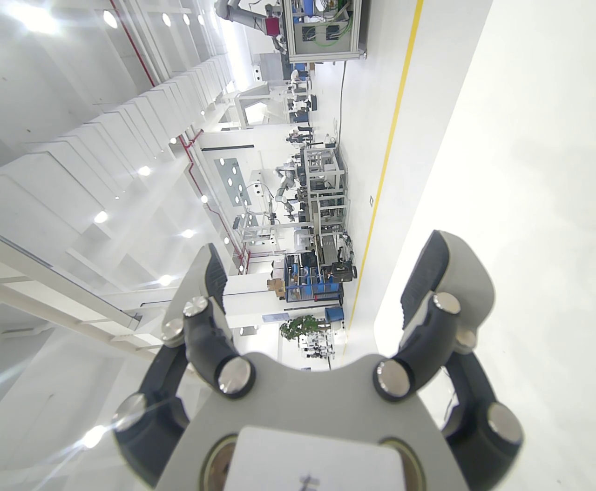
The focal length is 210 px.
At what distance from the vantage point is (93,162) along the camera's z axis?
311.0 centimetres

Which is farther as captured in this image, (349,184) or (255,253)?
(255,253)

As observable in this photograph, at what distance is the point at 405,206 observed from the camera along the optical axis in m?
1.941

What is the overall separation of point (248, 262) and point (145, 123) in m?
4.370

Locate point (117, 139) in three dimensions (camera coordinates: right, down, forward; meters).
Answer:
(-3.174, -1.434, 3.314)

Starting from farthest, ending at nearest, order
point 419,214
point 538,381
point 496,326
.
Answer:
point 419,214 > point 496,326 > point 538,381

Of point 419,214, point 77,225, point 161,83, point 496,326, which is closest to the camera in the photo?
point 496,326

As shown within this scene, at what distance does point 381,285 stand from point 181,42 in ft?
20.645

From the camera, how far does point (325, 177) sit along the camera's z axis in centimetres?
419.9

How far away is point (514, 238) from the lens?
23.3 cm

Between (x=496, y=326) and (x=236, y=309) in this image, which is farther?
(x=236, y=309)

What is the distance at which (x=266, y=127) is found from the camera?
565.6 cm

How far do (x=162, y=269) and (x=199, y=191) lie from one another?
2.317 metres

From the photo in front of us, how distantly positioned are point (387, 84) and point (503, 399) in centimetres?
258.3

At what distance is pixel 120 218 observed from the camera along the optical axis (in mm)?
3889

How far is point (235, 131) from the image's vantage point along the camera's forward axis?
573.8 centimetres

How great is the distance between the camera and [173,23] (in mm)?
4343

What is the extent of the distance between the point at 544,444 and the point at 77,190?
481.3cm

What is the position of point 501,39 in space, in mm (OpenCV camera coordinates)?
(207, -212, 231)

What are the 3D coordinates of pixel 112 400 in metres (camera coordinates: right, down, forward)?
(-4.029, 3.389, 4.101)

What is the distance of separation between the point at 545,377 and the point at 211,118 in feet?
24.150

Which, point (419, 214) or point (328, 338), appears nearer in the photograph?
point (419, 214)

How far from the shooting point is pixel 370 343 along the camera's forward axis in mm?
3393
